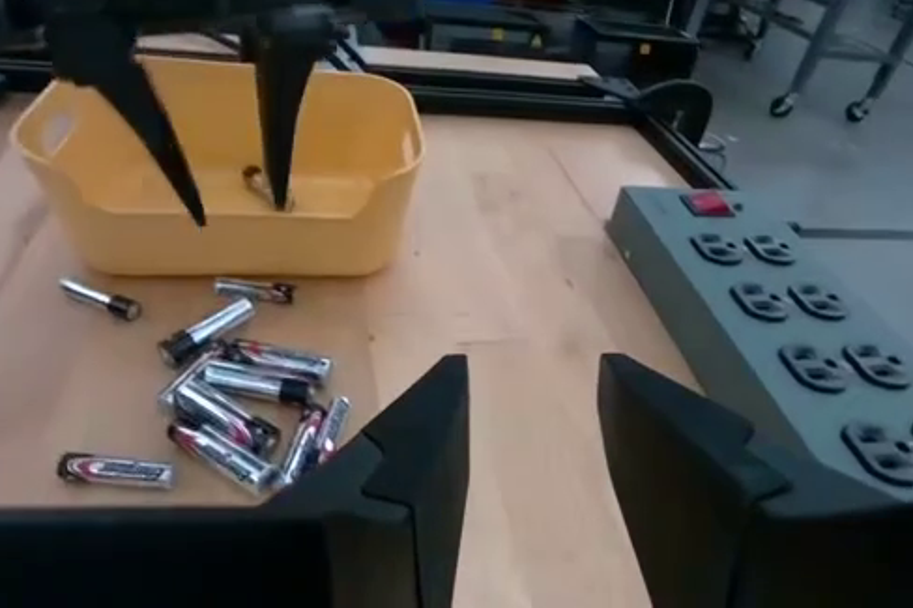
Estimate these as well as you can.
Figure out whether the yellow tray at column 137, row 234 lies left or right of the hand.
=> left
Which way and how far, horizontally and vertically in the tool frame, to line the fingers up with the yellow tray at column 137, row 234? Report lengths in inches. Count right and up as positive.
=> (-7.3, -1.3)
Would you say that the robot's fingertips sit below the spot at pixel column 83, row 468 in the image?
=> no
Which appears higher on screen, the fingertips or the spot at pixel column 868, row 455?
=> the fingertips
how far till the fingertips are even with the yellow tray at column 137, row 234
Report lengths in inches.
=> 7.9
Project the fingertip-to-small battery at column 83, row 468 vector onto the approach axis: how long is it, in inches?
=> 3.8
